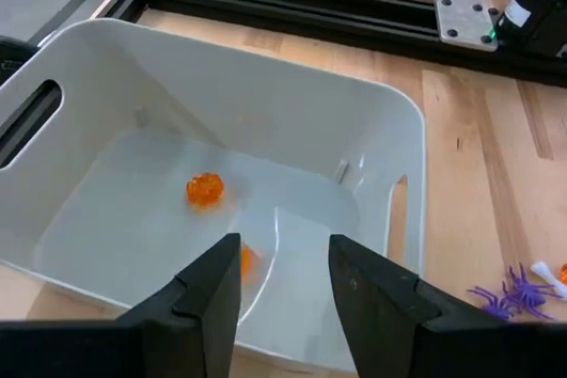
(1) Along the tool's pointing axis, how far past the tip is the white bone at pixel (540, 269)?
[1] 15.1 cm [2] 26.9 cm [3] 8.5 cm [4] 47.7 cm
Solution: [3]
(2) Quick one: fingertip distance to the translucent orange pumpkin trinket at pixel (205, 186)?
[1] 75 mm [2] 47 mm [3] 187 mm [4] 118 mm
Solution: [4]
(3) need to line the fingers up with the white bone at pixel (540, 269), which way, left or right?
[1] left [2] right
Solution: [2]
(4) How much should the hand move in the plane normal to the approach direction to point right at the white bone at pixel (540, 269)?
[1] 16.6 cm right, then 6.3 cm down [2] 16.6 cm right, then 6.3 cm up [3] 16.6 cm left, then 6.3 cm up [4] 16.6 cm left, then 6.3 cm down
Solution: [1]
